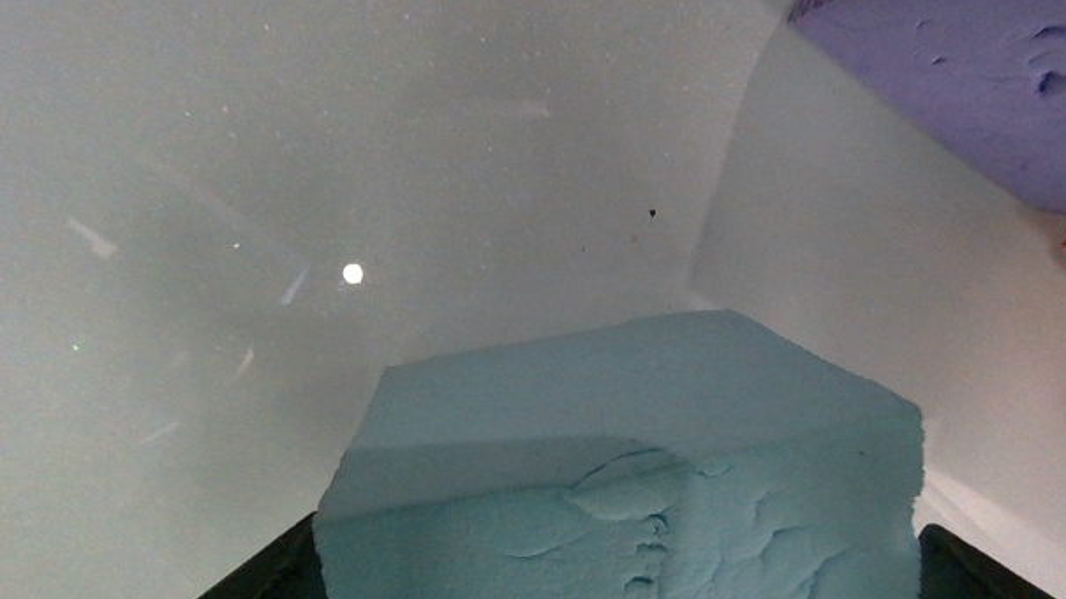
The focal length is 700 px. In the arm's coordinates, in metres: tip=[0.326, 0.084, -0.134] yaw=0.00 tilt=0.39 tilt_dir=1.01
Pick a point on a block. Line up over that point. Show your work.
Block: at (621, 555)
Where the gripper would land: (619, 544)
Offset right in the image ≈ -0.008 m
Offset up in the image ≈ 0.011 m
Image right, in the arm's axes = (cos(yaw), sin(yaw)) = (cos(0.00), sin(0.00)) = (1.000, 0.000)
Image up, in the arm's axes = (-sin(yaw), cos(yaw)) = (0.000, 1.000)
Move = offset right · image right + offset up · image up = -0.008 · (1.000, 0.000) + 0.011 · (0.000, 1.000) = (-0.008, 0.011) m
Target = tip + move = (0.326, 0.084) + (-0.008, 0.011) = (0.318, 0.095) m
Distance to move = √((-0.008)² + 0.011²) = 0.014 m
Already lined up (within 0.02 m)? 0.014 < 0.02, so yes
